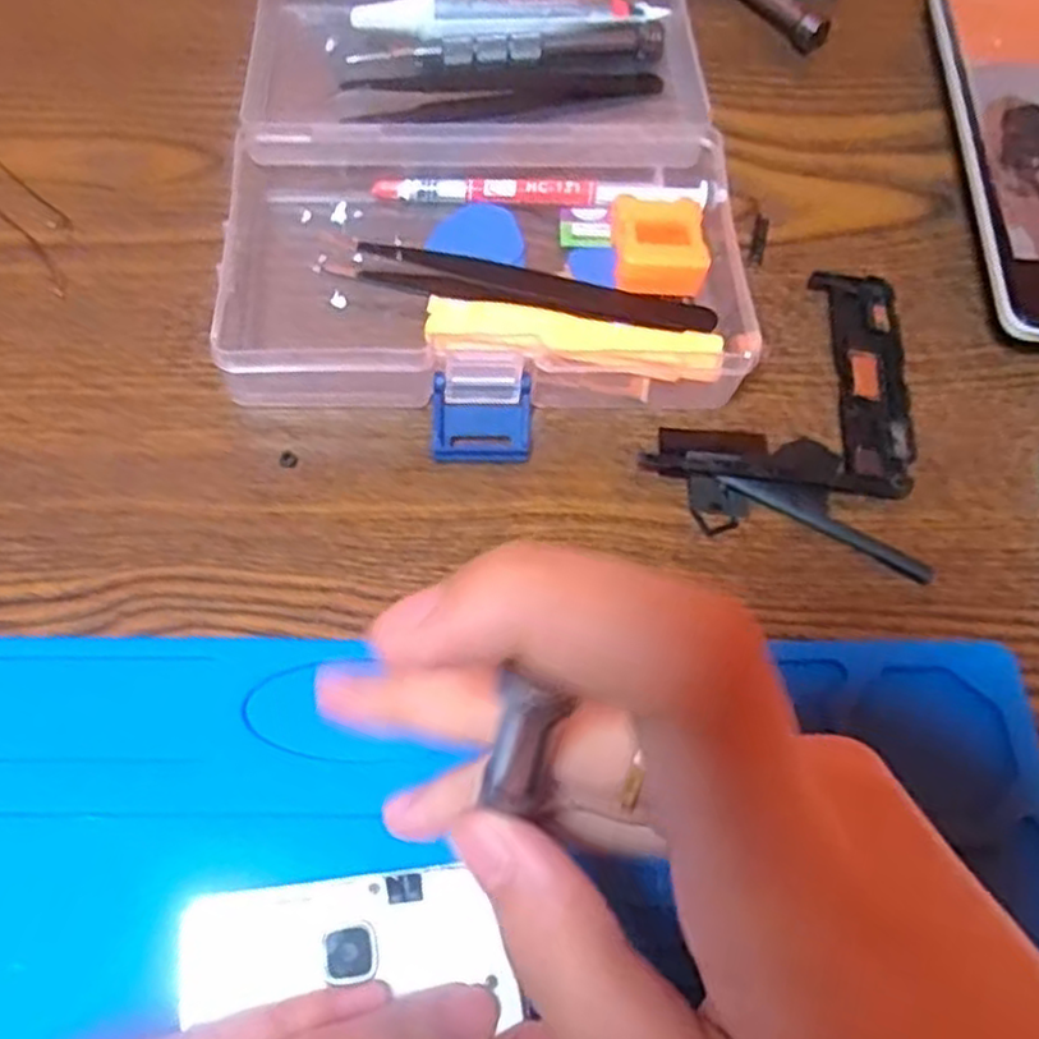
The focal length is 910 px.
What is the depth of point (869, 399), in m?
0.258
